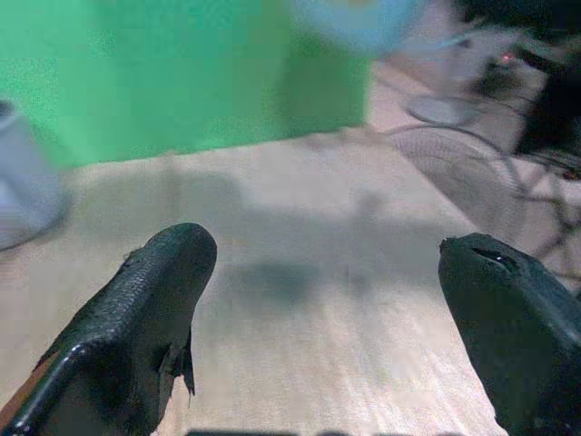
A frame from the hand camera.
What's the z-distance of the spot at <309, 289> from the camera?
Roughly 24.0 cm.
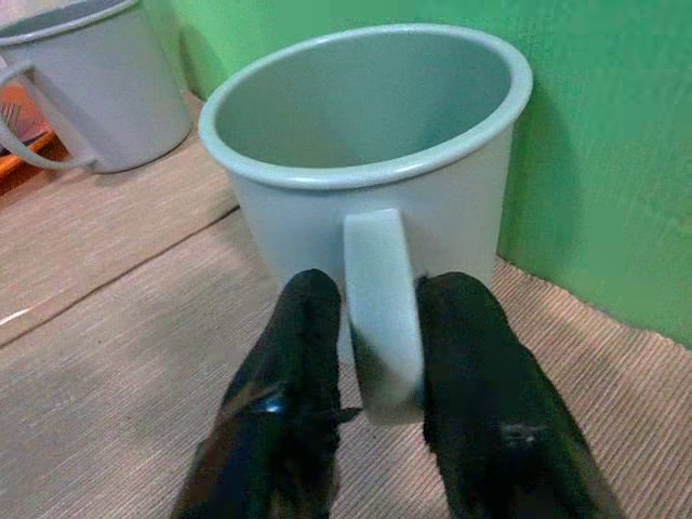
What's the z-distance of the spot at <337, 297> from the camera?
Roughly 8.7 cm.
